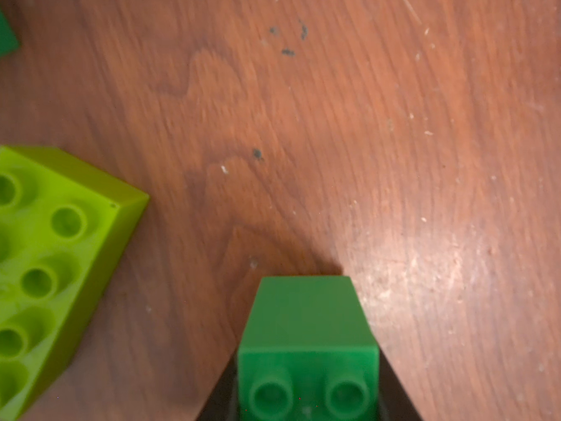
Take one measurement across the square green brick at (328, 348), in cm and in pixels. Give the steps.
True size ~ 3.3 cm
Opposite edges: (238, 348), (378, 348)
Size in the image = 378 - 238 = 140 px
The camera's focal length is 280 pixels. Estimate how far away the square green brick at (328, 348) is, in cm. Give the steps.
Depth = focal length * true size / size in the image = 280 * 3.3 / 140 = 6.6 cm
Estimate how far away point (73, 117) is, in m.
0.089
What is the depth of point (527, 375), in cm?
11.9
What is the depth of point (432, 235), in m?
0.108
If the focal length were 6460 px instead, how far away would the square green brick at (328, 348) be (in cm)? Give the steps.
Depth = focal length * true size / size in the image = 6460 * 3.3 / 140 = 152.3 cm
